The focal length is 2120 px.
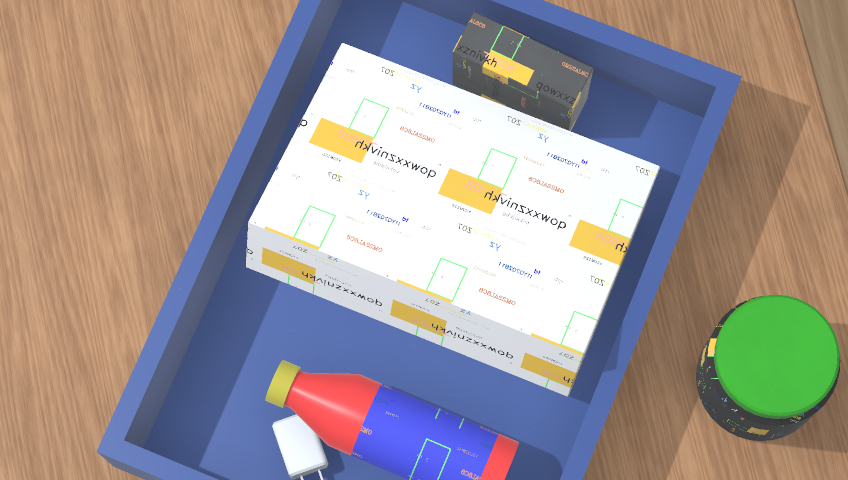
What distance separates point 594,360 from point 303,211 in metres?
0.234

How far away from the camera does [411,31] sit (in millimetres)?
1529

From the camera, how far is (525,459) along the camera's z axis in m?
1.454

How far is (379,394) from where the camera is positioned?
1.412 metres

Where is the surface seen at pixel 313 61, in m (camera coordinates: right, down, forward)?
(-0.079, -0.128, 1.518)

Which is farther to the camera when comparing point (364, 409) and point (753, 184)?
point (753, 184)

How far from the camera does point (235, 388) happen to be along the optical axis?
1468 millimetres

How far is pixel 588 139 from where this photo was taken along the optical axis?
56.99 inches

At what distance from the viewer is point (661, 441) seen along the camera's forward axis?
1459 mm

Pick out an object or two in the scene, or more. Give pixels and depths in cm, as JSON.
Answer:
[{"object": "plug", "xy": [299, 447], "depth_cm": 143.7}, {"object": "bottle", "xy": [391, 427], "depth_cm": 140.2}]

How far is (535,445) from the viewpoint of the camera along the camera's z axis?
145.6 centimetres

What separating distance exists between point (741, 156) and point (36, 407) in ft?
1.722

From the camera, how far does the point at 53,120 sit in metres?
1.519

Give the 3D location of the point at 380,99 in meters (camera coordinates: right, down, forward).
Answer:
(-0.030, -0.096, 1.446)

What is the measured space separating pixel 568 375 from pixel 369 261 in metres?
0.150

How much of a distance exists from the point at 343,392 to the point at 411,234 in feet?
0.377

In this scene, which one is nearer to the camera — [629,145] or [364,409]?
[364,409]
